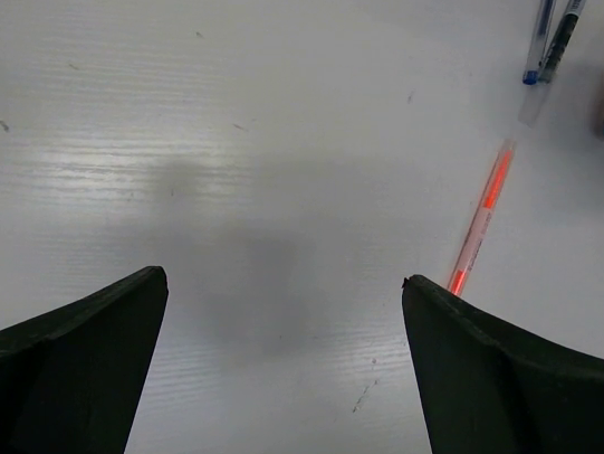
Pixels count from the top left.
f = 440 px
Prompt: Report the depth value at the spot at pixel (120, 19). Use centimetres. Number only.
Response: 24.0

Prompt: From the camera, how far is the spot at pixel (494, 128) (centimetres)? Number only.
Response: 31.3

Prompt: Could you estimate how far the spot at pixel (480, 255) is from the camera (centimetres)? Number only.
Response: 32.1

Prompt: Could you figure out which of the spot at pixel (199, 221) and the spot at pixel (581, 247) is farther away?
Response: spot at pixel (581, 247)

Prompt: Tell me how far into the scene the spot at pixel (262, 332) sits, measured from the camera. Use centimetres. Number only.
Response: 28.1

Prompt: Give me the direct distance from the spot at pixel (262, 332) to the spot at pixel (480, 255). Use centimetres. Number only.
Response: 16.8

Prompt: How far is the spot at pixel (280, 438) from where the picture was taken (centimetres)? Number only.
Response: 29.2

